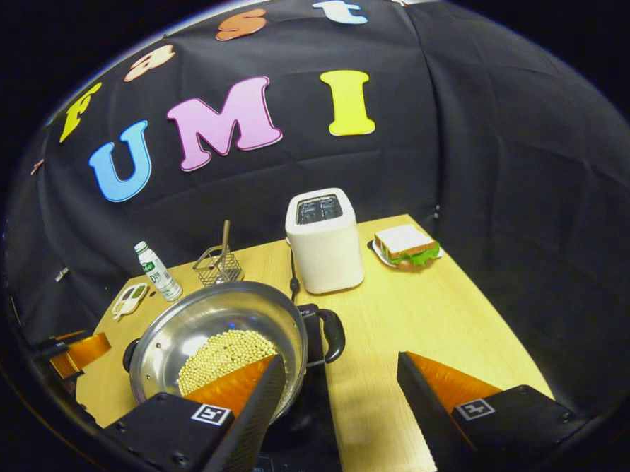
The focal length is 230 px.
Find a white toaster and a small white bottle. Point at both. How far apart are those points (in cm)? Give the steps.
White toaster: at (322, 234), depth ~ 37.5 cm
Small white bottle: at (165, 283), depth ~ 49.4 cm
Gap across the image ~ 47.3 cm
Depth gap = 49.4 - 37.5 = 11.9 cm
Distance = sqrt(gap across the image**2 + depth gap**2) = sqrt(47.3**2 + 11.9**2) = 48.8 cm
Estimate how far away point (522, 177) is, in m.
0.511
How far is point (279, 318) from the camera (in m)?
0.288
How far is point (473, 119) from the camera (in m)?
0.559
